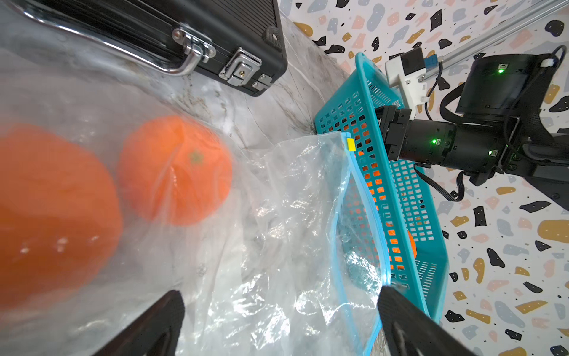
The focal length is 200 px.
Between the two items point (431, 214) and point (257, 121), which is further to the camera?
point (431, 214)

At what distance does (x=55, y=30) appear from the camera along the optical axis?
12.9 centimetres

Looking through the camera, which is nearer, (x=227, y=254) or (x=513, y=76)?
(x=227, y=254)

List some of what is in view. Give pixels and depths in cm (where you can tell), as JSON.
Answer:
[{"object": "zip-top bag", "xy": [277, 215]}, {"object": "blue zip strip", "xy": [376, 222], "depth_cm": 21.4}]

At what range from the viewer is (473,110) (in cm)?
23.0

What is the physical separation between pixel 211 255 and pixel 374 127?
0.228m

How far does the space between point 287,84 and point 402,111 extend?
0.167 metres

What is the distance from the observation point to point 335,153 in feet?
0.811

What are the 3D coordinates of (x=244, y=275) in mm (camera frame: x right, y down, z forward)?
(-35, 79, 187)

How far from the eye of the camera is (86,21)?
5.38 inches

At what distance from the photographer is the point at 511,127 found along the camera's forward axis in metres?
0.219

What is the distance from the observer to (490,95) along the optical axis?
21.7 cm

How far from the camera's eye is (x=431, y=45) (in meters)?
0.538

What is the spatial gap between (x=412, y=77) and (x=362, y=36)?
0.291 meters

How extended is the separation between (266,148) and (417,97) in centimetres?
21.4

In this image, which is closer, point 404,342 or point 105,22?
point 404,342

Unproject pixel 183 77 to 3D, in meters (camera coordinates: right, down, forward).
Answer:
(-0.093, -0.096, 0.189)

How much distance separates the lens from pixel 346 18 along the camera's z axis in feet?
1.404
